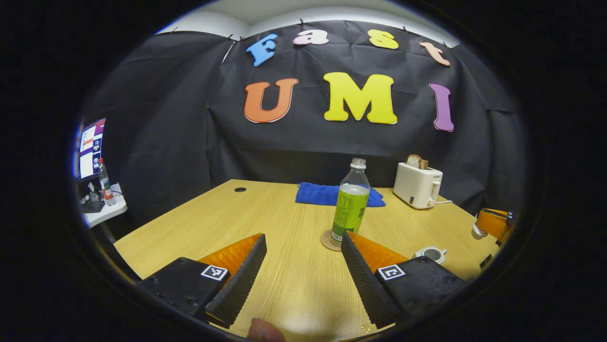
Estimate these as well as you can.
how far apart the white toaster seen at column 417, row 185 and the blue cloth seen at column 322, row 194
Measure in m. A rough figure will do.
about 0.35m
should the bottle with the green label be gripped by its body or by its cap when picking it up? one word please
body
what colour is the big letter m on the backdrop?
the letter m is yellow.
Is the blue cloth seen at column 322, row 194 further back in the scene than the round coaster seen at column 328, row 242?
yes
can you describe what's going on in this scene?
a gripper with two dark and orange fingers is reaching over a light wooden table that holds a bottle, a folded cloth, a toaster and a few other things. behind the table is a black fabric backdrop with colourful letters spelling "fast umi". off to the left there's a screen and another bottle on a white surface.
